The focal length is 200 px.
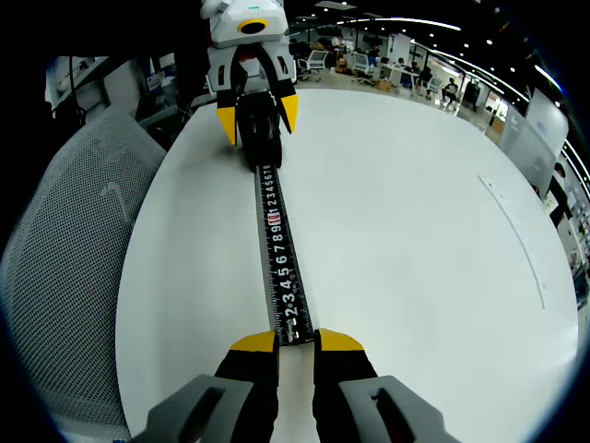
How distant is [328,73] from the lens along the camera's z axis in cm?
335.2

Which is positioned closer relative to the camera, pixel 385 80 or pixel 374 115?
pixel 374 115

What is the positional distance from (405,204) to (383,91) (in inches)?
171.79

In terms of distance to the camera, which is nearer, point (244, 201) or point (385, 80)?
point (244, 201)

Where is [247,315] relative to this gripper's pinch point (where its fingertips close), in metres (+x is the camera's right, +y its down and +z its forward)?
(-0.041, -0.001, 0.009)

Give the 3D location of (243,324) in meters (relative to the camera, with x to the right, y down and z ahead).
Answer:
(-0.040, 0.067, 0.131)

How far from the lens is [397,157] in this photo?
0.835 ft

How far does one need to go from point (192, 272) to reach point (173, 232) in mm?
58

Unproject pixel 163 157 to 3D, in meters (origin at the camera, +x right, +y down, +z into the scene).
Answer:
(-0.254, -0.147, 0.287)

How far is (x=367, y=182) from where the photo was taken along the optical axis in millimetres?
217

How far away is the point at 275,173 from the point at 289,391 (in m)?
0.206

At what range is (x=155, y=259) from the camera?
159 millimetres

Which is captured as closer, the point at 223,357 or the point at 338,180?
the point at 223,357

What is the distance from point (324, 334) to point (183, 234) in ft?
0.529

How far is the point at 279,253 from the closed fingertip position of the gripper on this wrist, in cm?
5.6

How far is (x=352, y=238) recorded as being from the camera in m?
0.173

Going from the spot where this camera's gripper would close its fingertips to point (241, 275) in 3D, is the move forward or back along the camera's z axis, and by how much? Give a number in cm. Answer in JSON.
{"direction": "forward", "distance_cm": 2.7}

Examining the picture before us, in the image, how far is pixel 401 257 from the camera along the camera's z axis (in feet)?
0.528

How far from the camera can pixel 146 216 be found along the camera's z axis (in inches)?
7.56

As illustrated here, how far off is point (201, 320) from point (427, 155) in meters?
0.396

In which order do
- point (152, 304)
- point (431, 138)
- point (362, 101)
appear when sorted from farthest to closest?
point (362, 101), point (431, 138), point (152, 304)

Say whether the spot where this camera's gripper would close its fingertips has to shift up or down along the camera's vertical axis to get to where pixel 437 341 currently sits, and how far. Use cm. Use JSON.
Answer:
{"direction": "down", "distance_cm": 2.9}

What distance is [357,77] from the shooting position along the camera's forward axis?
323.1cm

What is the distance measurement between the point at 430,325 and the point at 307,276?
4.64 inches

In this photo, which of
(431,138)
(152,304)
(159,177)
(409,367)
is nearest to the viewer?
(409,367)

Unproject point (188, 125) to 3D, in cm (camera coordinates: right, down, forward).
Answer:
(-24.7, -24.7, 34.4)

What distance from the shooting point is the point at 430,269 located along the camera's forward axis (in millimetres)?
154
